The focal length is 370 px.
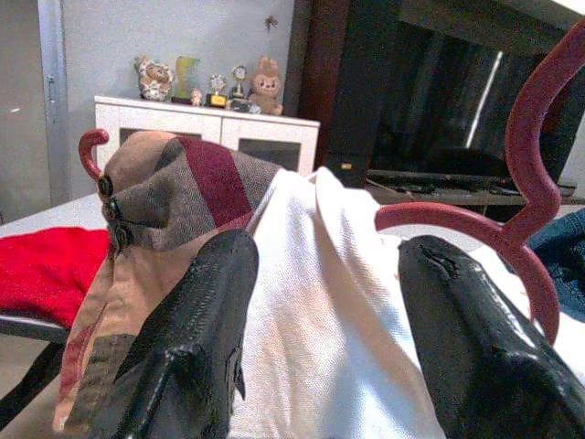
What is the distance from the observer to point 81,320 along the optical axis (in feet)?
0.701

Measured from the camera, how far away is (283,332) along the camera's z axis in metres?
0.120

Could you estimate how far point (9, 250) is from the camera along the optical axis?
428 millimetres

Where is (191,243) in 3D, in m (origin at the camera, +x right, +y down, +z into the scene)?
(-0.049, 0.011, 0.172)

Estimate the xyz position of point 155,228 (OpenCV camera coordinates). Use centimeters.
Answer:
(-7.1, 0.4, 18.4)

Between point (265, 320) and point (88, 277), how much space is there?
35.9 cm

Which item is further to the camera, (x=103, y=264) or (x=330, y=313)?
(x=103, y=264)

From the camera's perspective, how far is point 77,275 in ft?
1.345

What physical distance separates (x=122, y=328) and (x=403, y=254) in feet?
0.504

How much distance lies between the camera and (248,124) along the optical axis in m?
1.249

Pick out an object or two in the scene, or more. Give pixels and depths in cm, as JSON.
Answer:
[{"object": "white cloth", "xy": [320, 301], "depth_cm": 12.7}]

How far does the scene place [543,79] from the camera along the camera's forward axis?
10.1 cm

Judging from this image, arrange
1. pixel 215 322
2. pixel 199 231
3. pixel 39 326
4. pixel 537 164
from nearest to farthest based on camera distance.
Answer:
1. pixel 215 322
2. pixel 537 164
3. pixel 199 231
4. pixel 39 326

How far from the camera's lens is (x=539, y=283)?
0.414ft

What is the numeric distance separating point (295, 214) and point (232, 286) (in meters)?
0.072

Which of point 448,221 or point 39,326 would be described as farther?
point 39,326

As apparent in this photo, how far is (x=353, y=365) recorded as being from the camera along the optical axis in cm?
11.4

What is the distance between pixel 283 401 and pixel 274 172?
9.0cm
